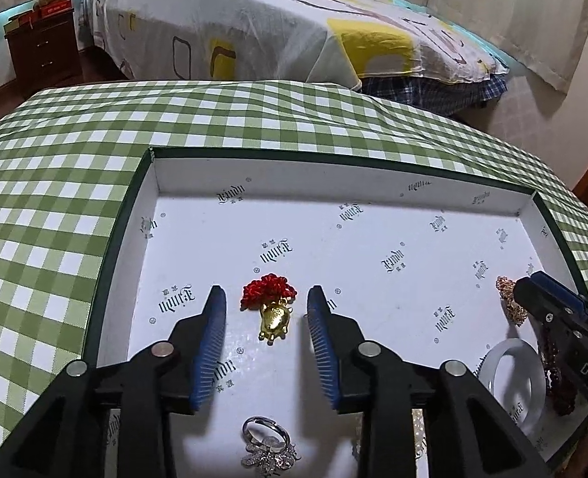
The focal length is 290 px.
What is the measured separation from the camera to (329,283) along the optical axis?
0.153 metres

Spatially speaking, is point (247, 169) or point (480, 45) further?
point (480, 45)

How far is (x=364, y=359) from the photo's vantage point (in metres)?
0.077

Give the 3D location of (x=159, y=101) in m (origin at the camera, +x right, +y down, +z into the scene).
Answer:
(-0.121, -0.125, 0.223)

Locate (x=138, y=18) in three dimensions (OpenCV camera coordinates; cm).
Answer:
(-46.3, -67.8, 60.0)

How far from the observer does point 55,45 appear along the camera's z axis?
968 mm

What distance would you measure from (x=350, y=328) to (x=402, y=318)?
0.227 ft

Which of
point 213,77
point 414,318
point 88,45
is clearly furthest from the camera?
point 88,45

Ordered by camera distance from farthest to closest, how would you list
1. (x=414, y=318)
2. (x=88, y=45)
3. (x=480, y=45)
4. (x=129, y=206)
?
(x=88, y=45) > (x=480, y=45) > (x=414, y=318) > (x=129, y=206)

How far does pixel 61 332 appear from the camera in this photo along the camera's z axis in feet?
0.348

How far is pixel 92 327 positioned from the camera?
0.282 feet

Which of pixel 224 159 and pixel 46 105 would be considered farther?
pixel 46 105

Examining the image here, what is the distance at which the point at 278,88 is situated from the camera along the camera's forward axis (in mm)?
285

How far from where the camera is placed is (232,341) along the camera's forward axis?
12.6 centimetres

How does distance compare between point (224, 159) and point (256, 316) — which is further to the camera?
point (224, 159)

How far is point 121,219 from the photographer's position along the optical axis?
116 mm

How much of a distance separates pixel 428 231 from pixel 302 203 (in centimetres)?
9.2

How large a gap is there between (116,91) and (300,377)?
37.6cm

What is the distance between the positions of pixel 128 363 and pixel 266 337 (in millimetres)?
71

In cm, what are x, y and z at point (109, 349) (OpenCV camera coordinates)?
(-7.3, 4.6, 9.4)

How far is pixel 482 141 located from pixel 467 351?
368 millimetres

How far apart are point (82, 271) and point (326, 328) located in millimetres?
131

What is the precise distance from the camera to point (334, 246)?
0.168 metres
